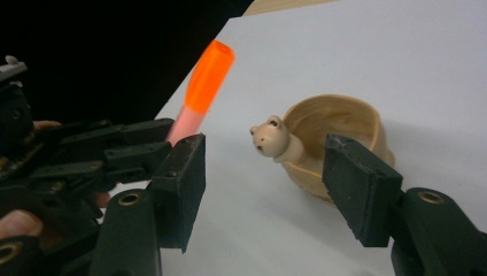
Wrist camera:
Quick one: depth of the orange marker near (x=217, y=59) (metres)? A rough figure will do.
0.14 m.
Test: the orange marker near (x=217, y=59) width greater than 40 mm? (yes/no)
No.
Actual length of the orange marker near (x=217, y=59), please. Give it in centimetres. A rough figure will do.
7 cm.
